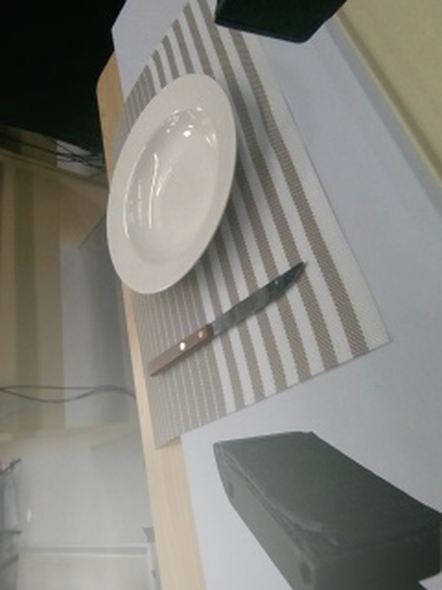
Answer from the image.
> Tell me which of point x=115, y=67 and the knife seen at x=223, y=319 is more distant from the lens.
point x=115, y=67
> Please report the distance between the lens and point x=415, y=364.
22.4cm
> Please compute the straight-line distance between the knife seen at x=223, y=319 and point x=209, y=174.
13.9cm
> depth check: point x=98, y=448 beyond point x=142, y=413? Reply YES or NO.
YES
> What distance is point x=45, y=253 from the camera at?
169.7cm
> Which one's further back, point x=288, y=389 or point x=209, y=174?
point x=209, y=174
